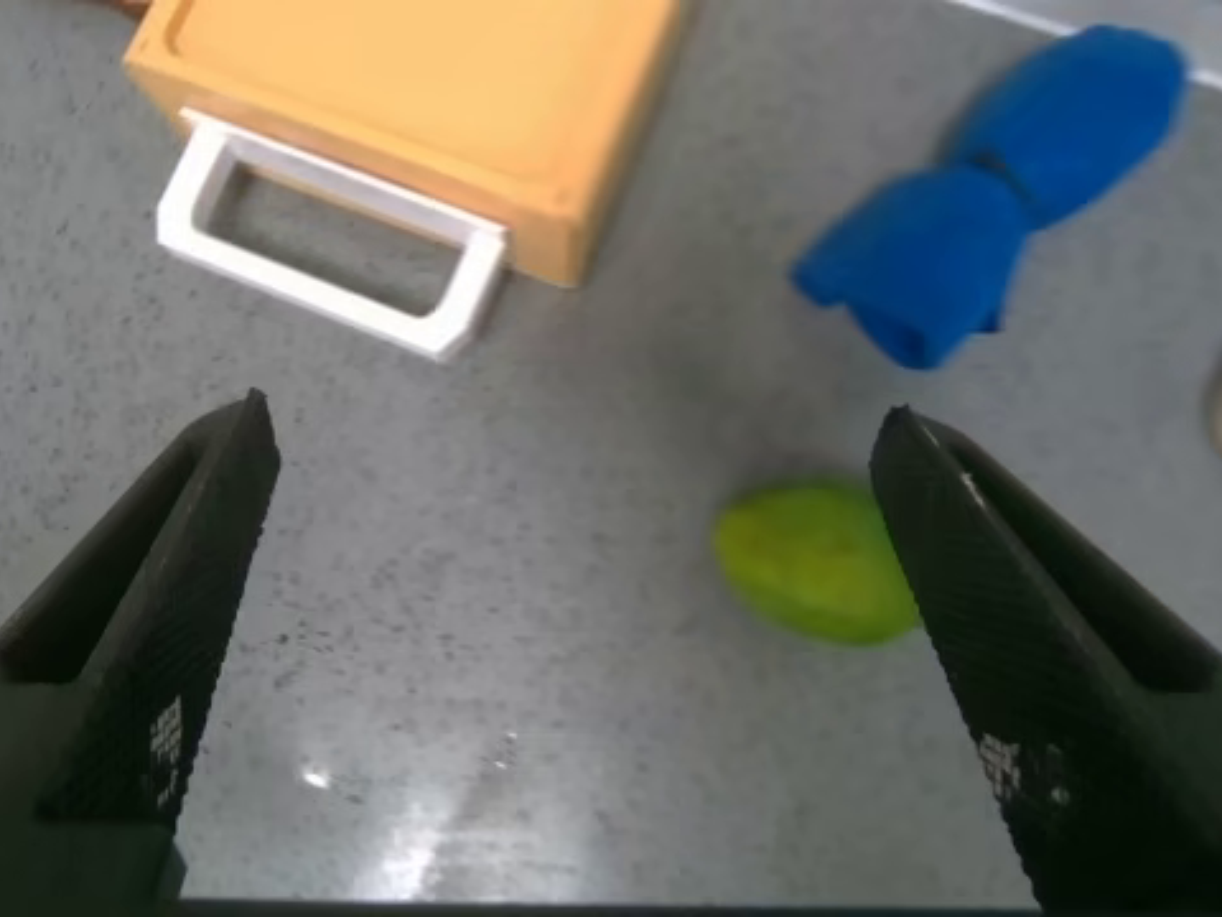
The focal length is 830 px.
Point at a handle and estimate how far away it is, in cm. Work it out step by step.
Position in the image: (434, 332)
Endpoints: (174, 177), (487, 300)
Span in pixels = √((487 − 174)² + (300 − 177)²) = 336 px
Physical span ≈ 14.7 cm
Distance from the camera = focal length × physical span ÷ span in pixels = 830 × 14.7 ÷ 336 = 36.3 cm
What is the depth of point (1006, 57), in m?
0.389
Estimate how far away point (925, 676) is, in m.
0.348
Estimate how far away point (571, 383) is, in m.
0.375
